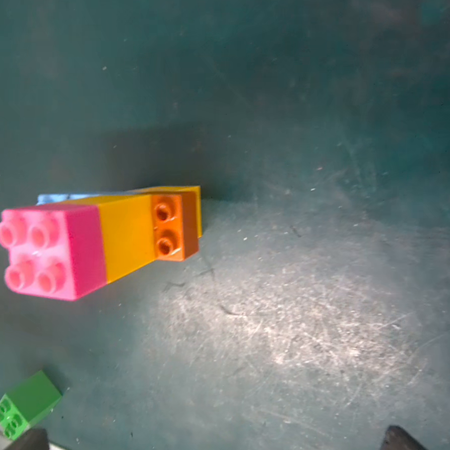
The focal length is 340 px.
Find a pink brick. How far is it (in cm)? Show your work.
Pixel: (51, 236)
Edges: (9, 259), (102, 246)
Size in the image = √((102 - 9)² + (259 - 246)²) = 94 px
True size ≈ 3.7 cm
Distance from the camera = focal length × true size / size in the image = 340 × 3.7 / 94 = 13.4 cm
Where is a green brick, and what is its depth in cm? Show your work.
Pixel: (24, 406)
Edges: (13, 388), (38, 421)
Size in the image = √((38 - 13)² + (421 - 388)²) = 41 px
True size ≈ 3.6 cm
Distance from the camera = focal length × true size / size in the image = 340 × 3.6 / 41 = 29.9 cm
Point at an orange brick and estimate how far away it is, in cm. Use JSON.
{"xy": [172, 206], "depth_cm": 17.3}
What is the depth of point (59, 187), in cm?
27.0
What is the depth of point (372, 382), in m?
0.209
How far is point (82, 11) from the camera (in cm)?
23.0
